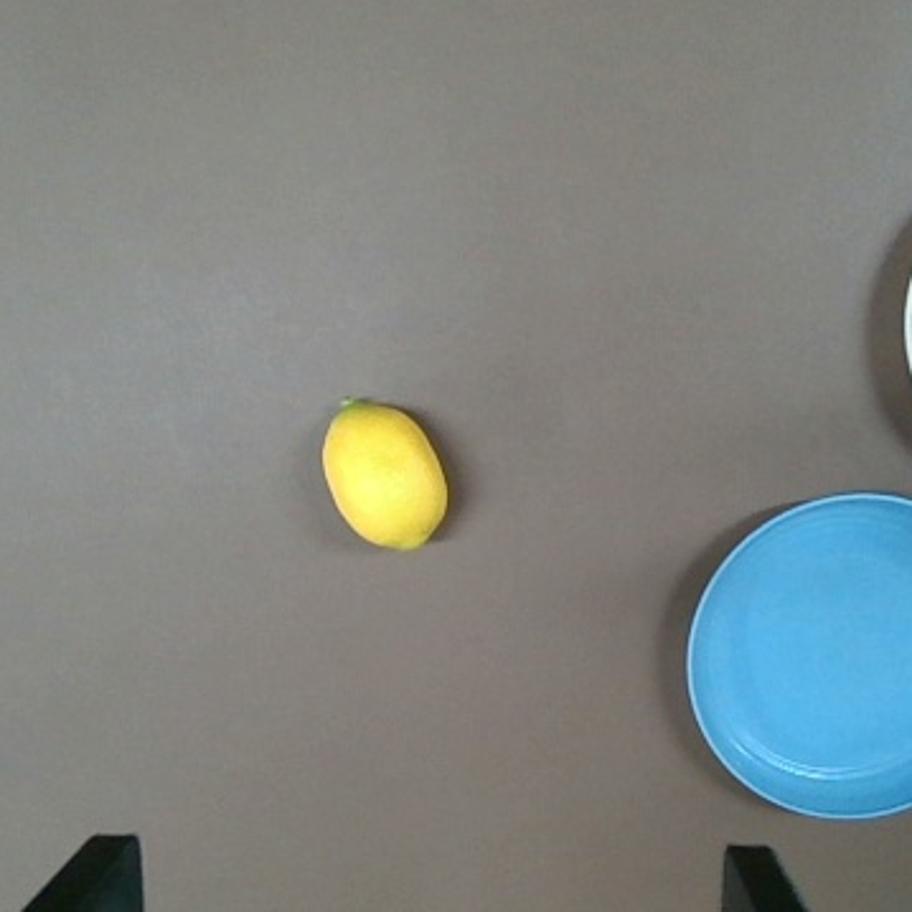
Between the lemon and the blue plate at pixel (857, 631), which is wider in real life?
The blue plate.
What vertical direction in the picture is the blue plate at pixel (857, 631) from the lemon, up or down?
Down.
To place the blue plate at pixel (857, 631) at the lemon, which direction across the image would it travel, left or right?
Left.
